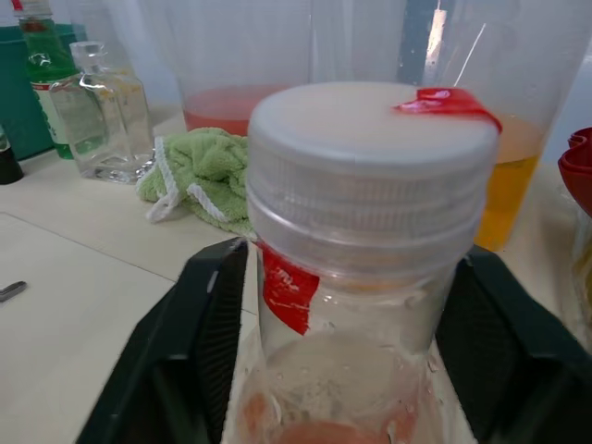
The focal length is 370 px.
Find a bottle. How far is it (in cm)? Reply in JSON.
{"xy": [99, 102], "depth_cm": 41.3}
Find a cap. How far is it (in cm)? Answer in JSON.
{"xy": [336, 201], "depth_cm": 5.4}
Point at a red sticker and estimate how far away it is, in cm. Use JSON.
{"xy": [290, 287], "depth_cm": 6.7}
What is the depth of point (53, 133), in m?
0.481
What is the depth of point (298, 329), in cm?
7.1
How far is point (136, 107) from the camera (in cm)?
43.6
